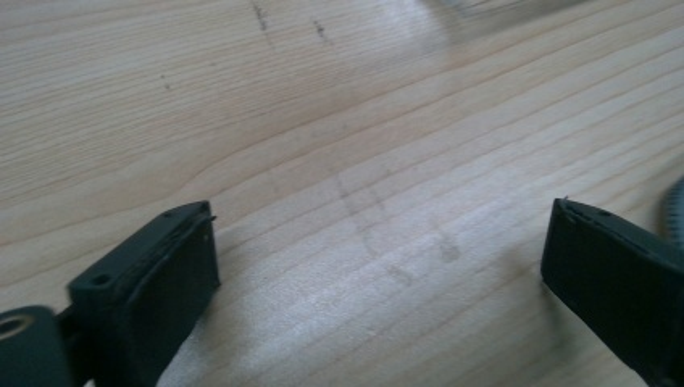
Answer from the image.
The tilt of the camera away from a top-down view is 27 deg.
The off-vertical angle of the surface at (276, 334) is 90 deg.
